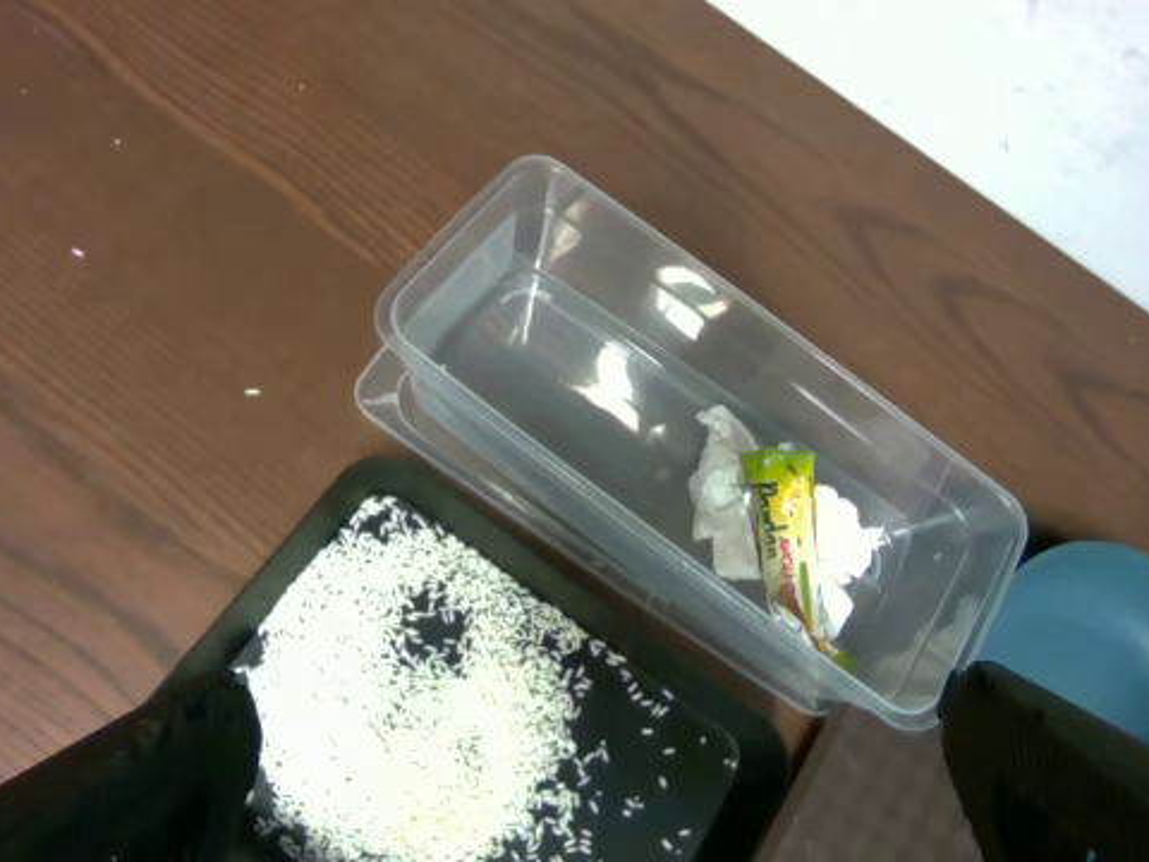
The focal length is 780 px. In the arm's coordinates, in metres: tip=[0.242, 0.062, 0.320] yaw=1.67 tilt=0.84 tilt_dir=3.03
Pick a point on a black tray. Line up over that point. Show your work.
Black tray: at (709, 717)
Where the gripper would land: (439, 721)
Gap right in the image: about 0.144 m
Gap up in the image: about 0.004 m
Image right, in the arm's axes = (cos(yaw), sin(yaw)) = (cos(1.67), sin(1.67)) = (-0.099, 0.995)
Image up, in the arm's axes = (-sin(yaw), cos(yaw)) = (-0.995, -0.099)
Move = gap right * image right + gap up * image up = 0.144 * (-0.099, 0.995) + 0.004 * (-0.995, -0.099) = (-0.018, 0.143) m
Target = tip + move = (0.242, 0.062) + (-0.018, 0.143) = (0.224, 0.205) m
Distance to move = sqrt((-0.018)^2 + 0.143^2) = 0.144 m
Lined up to begin with (within 0.02 m)? 0.144 >= 0.02, so no
